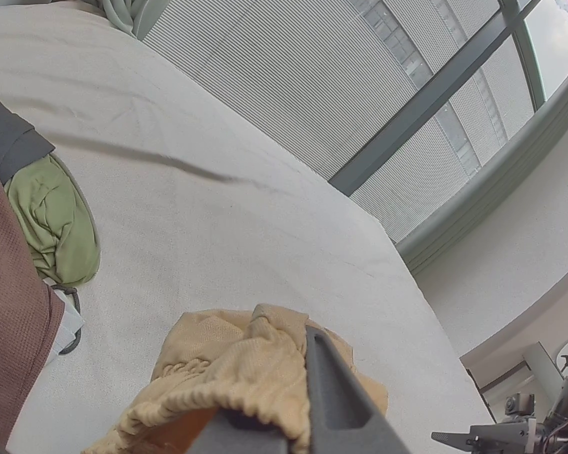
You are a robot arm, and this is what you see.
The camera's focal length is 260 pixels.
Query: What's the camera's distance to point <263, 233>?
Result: 54.9 cm
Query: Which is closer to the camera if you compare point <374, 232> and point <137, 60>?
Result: Point <137, 60>
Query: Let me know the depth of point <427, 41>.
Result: 106.2 cm
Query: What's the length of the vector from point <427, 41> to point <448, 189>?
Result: 101.4 cm
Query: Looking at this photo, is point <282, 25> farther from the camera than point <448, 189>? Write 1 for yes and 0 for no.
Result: 0
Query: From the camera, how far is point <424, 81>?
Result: 122.5 cm
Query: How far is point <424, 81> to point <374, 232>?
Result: 93.1 cm
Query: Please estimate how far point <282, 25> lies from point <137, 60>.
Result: 65.7 cm
